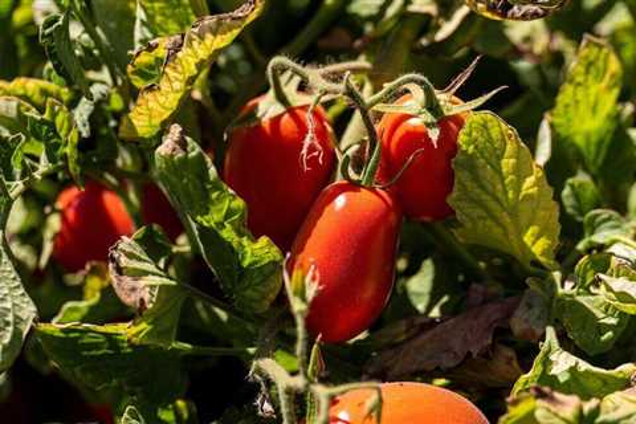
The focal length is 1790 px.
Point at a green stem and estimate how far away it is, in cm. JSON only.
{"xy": [370, 133], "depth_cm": 80.6}
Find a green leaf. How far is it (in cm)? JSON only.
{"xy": [217, 224], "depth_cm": 80.9}
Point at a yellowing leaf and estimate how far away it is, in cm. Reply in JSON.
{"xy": [502, 194], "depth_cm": 84.3}
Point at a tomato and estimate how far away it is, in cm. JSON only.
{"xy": [349, 257], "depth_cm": 79.2}
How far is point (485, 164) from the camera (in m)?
0.829
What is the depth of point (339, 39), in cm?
101.6
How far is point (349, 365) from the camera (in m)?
0.866
